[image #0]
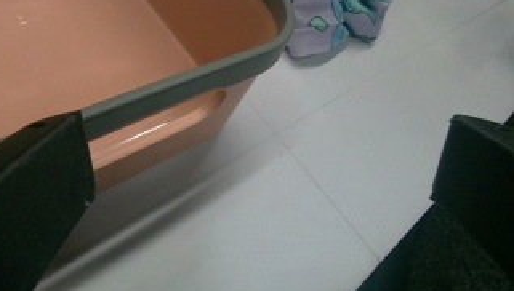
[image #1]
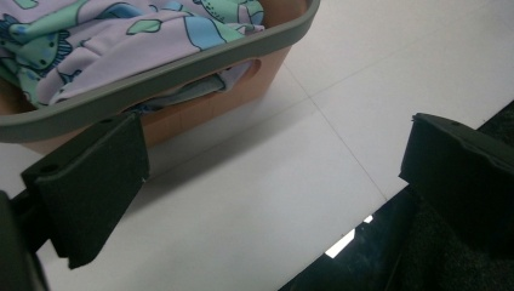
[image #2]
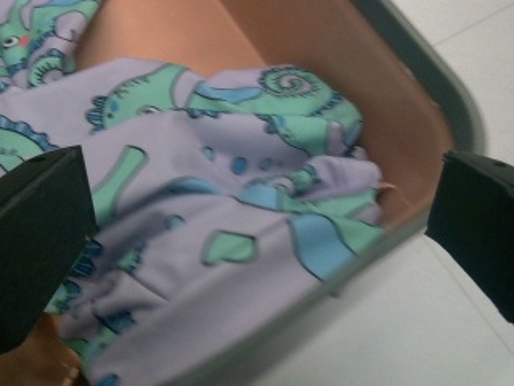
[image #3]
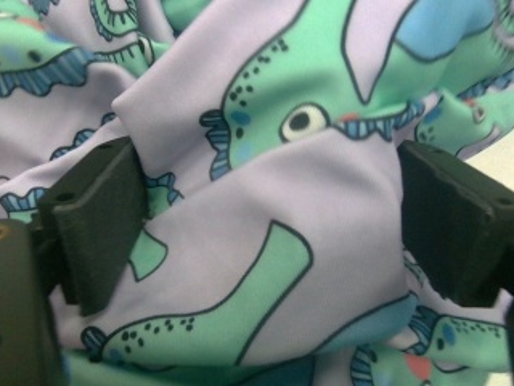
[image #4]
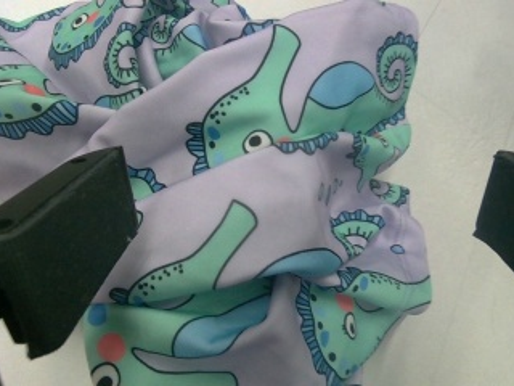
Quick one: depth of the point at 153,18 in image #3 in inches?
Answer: 4 inches, roughly.
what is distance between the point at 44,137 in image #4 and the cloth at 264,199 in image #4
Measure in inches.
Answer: Around 3 inches.
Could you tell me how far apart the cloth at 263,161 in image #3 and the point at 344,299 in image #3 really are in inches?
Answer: ~1 inch
